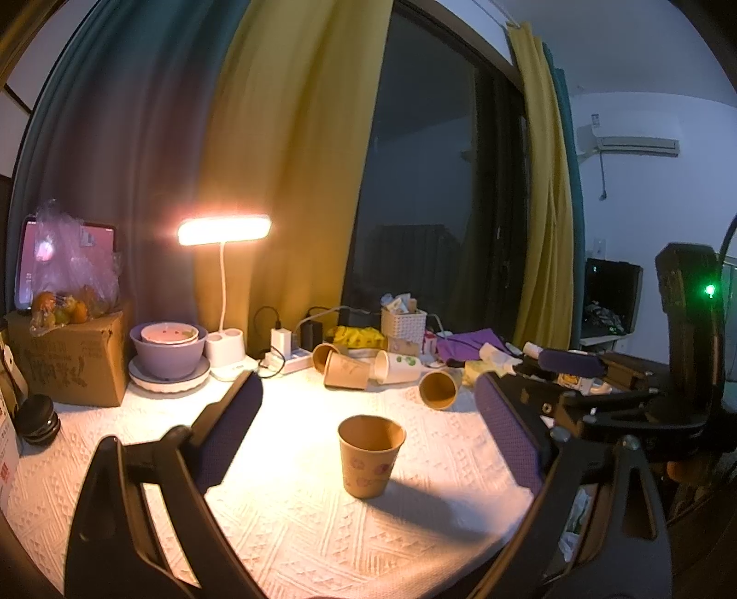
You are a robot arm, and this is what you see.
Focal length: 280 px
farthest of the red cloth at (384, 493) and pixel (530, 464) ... not in the image
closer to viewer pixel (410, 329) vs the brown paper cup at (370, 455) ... the brown paper cup at (370, 455)
